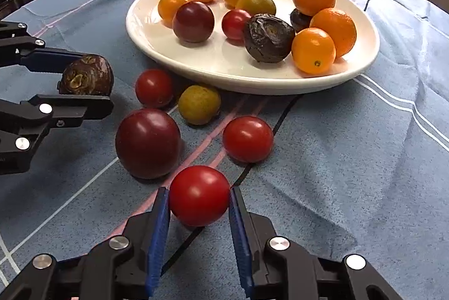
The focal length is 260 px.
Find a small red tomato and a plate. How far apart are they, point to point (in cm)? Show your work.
Small red tomato: pixel (248, 138), depth: about 14.6 cm
Plate: pixel (218, 62), depth: about 21.3 cm
Offset across the image: about 6.3 cm
Depth offset = 21.3 - 14.6 = 6.7 cm
Distance = sqrt(offset across the image^2 + depth offset^2) = sqrt(6.3^2 + 6.7^2) = 9.2 cm
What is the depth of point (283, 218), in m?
0.13
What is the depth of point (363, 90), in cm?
19.4
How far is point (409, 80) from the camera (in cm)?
19.9
